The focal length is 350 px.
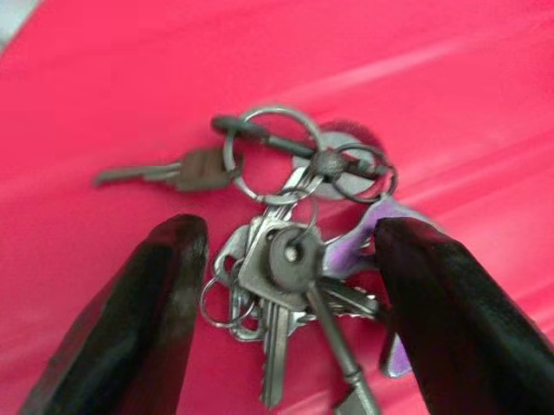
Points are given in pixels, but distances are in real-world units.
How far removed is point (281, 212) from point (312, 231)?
11mm

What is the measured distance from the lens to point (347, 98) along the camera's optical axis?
0.426ft

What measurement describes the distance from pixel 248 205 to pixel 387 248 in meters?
0.049

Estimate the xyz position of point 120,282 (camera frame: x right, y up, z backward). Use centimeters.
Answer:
(-2.9, -1.5, -6.5)

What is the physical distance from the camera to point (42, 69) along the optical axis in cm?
12.3

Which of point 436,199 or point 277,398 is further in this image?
point 436,199

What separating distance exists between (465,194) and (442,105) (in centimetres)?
3.5

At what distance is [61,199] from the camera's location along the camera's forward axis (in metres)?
0.114

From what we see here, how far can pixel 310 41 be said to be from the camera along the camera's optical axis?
5.24 inches

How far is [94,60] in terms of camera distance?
12.5 centimetres

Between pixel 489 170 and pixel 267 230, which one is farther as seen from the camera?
pixel 489 170

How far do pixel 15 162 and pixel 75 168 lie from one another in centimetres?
1.9

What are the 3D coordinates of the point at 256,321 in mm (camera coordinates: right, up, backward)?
(-7, -37, -109)

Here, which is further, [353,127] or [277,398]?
[353,127]

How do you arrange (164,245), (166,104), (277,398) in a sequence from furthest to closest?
(166,104), (277,398), (164,245)

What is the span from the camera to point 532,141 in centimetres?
13.2

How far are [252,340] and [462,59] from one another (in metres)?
0.130

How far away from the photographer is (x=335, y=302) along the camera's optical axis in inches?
4.23

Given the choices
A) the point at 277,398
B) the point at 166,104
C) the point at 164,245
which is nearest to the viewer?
the point at 164,245

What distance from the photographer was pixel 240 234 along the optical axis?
0.362 ft

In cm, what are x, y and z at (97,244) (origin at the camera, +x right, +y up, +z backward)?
(-5.8, -1.4, -11.3)

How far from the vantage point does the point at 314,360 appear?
0.364 ft

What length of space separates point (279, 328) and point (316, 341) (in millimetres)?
16
